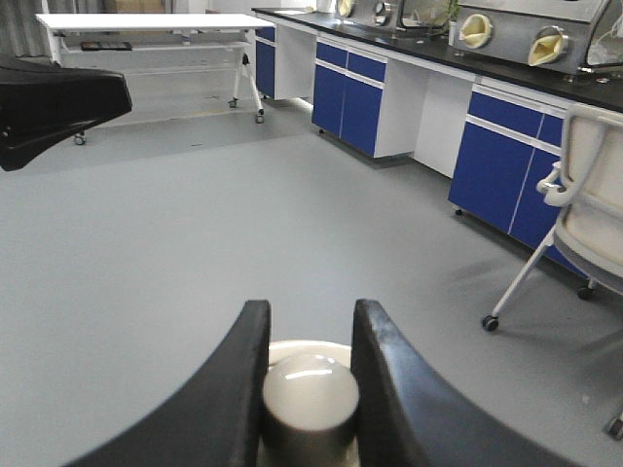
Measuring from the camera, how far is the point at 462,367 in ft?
5.169

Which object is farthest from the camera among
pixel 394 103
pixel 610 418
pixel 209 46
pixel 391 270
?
pixel 209 46

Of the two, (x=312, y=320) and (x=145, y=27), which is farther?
(x=145, y=27)

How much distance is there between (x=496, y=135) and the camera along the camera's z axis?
2.182m

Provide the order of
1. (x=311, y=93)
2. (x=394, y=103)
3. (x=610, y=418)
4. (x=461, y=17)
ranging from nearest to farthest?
(x=610, y=418) < (x=461, y=17) < (x=394, y=103) < (x=311, y=93)

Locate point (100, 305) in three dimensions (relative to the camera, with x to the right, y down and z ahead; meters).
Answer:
(-0.741, 0.324, 1.737)

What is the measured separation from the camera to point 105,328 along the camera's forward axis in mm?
1631

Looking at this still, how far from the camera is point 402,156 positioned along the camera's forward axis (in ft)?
10.902

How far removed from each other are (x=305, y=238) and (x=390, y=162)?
1174 millimetres

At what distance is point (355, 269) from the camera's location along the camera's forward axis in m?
2.046

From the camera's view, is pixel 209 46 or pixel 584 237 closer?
pixel 584 237

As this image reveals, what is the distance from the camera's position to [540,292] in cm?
198.5

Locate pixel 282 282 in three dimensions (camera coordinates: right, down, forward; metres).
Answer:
(-0.104, 0.272, 1.925)

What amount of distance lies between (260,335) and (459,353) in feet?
5.497

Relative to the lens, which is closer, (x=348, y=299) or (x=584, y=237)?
(x=584, y=237)

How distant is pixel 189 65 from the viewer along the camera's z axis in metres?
3.482

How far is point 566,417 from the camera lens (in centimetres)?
141.8

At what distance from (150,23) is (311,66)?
4.429 feet

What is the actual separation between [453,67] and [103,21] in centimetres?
214.9

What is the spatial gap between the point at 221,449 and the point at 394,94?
2915mm

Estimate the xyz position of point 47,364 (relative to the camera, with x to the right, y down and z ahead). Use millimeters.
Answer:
(-790, 455, 1475)

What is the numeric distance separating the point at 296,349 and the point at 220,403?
0.038 meters

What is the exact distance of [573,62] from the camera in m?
1.992
